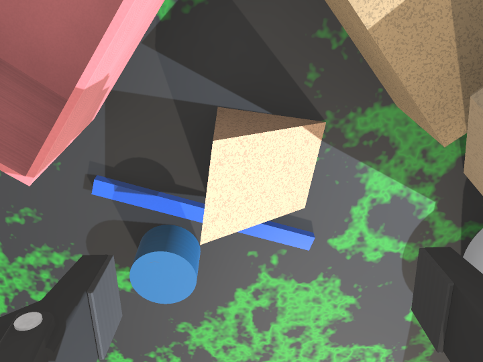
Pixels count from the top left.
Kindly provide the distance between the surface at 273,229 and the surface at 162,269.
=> 6 centimeters.
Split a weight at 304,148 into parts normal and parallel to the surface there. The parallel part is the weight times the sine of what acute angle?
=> 40°.
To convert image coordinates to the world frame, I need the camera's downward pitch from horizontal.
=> 63°.
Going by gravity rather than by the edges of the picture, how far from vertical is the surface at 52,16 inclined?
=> 90°.
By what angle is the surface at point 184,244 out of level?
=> 90°.
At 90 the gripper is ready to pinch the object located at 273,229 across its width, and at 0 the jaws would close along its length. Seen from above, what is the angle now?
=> 19°.
